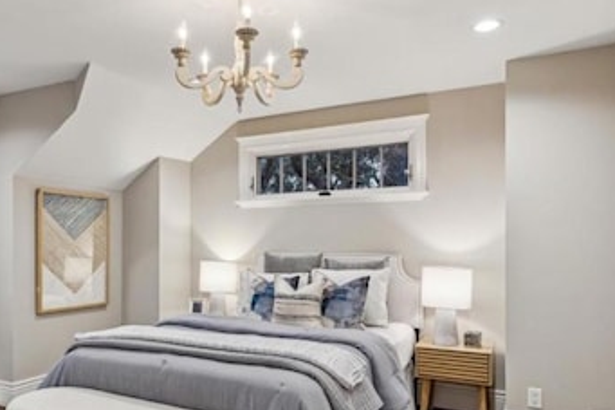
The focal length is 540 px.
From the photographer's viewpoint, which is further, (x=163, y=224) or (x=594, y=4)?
(x=163, y=224)

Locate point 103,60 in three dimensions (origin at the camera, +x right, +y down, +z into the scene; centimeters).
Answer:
(-138, -96, 359)

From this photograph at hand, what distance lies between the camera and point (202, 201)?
534 centimetres

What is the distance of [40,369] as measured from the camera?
4217 mm

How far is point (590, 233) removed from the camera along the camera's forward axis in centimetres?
344

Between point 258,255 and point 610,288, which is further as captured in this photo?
point 258,255

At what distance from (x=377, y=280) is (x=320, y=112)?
163cm

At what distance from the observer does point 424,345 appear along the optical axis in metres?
3.85

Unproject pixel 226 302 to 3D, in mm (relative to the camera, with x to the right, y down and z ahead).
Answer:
(-770, 917, 4926)

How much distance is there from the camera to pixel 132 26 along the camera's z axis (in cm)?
305

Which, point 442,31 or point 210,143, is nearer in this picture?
point 442,31

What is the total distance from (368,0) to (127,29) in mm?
1357

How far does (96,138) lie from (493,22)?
116 inches

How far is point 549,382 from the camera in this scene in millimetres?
3461

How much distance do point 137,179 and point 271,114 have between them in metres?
1.44

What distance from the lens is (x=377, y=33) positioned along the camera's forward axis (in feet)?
10.8

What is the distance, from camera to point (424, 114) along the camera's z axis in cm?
447

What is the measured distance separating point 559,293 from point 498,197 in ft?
3.16

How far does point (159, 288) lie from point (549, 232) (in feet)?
10.7

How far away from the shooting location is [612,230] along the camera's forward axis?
11.1 ft

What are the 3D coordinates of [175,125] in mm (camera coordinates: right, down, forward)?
(-1182, -692, 4760)
